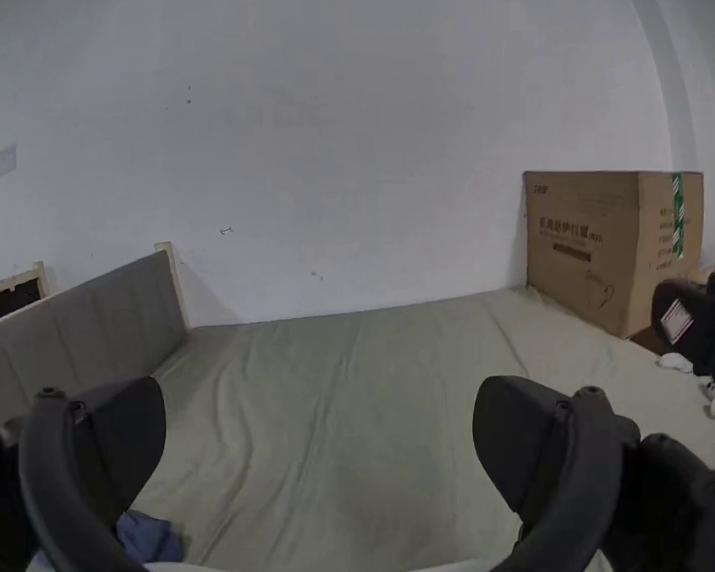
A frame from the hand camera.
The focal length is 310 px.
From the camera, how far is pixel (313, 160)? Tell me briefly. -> Close to 1.044 m.
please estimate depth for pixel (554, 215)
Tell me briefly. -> It's about 1.015 m away.
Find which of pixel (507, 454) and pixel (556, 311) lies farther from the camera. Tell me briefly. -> My answer is pixel (556, 311).
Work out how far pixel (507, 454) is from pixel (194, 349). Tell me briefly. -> Best guess: 1.117 m.
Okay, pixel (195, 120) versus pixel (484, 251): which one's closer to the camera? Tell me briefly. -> Going with pixel (195, 120).
